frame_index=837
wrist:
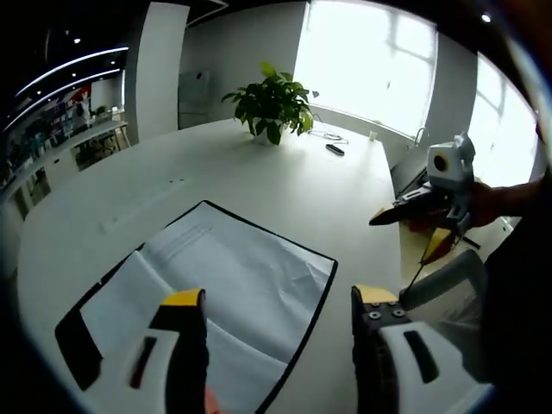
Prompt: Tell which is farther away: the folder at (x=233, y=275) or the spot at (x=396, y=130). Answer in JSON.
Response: {"value": "spot at (x=396, y=130)"}

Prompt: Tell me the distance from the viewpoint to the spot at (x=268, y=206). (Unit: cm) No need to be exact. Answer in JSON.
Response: {"value_cm": 42}

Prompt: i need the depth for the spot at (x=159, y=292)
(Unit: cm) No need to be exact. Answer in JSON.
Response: {"value_cm": 20}

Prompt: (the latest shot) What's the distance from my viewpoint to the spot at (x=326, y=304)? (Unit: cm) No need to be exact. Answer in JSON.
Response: {"value_cm": 24}

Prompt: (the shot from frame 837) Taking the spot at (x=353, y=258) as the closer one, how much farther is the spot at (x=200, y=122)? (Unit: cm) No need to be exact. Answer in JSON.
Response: {"value_cm": 250}

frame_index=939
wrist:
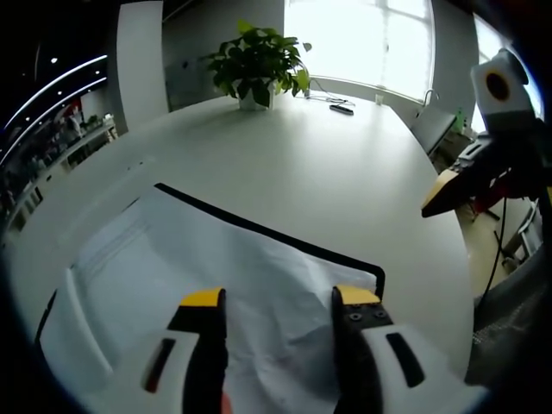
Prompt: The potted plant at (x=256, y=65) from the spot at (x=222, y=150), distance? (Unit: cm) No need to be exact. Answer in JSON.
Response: {"value_cm": 37}

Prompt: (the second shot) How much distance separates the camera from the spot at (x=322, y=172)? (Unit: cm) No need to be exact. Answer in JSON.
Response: {"value_cm": 26}

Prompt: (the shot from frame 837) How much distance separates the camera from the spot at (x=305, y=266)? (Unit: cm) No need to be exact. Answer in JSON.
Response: {"value_cm": 27}

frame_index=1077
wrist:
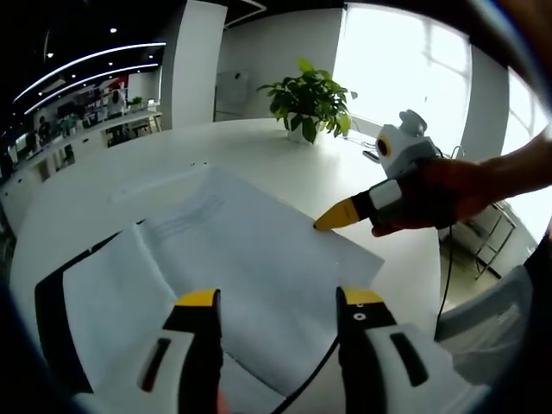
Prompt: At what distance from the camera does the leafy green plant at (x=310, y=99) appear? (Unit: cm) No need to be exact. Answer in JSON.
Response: {"value_cm": 59}

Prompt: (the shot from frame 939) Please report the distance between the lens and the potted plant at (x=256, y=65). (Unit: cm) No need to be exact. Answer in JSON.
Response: {"value_cm": 44}

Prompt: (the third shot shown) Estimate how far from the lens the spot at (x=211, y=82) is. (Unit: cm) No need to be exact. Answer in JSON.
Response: {"value_cm": 219}

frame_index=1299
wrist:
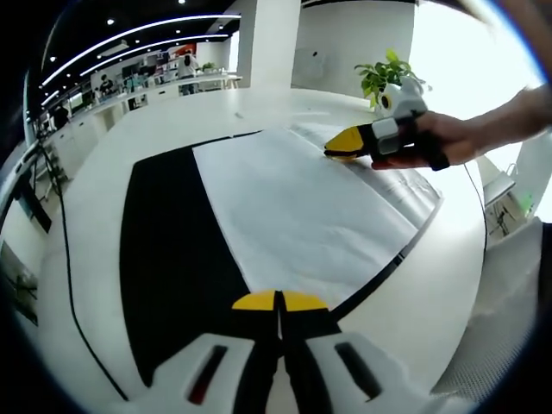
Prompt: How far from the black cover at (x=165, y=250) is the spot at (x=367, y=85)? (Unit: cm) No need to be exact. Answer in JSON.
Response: {"value_cm": 98}

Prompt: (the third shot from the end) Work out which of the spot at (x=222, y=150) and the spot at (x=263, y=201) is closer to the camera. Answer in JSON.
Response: {"value": "spot at (x=263, y=201)"}

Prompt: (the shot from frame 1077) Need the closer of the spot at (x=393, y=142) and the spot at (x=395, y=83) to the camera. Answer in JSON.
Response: {"value": "spot at (x=393, y=142)"}

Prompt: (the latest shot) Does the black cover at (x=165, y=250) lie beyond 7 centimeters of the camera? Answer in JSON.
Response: {"value": true}

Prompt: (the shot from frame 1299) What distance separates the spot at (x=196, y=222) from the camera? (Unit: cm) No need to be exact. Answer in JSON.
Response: {"value_cm": 16}

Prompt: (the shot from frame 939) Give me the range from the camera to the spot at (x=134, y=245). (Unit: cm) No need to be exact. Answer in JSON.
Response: {"value_cm": 14}

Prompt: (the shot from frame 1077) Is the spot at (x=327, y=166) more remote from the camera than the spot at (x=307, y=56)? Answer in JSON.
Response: {"value": false}

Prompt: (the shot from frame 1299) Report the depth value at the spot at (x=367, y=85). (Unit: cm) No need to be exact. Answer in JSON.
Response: {"value_cm": 66}

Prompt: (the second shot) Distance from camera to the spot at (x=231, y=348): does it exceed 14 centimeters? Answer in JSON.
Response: {"value": false}

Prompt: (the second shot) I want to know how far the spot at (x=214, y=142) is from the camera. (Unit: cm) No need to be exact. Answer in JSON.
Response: {"value_cm": 35}

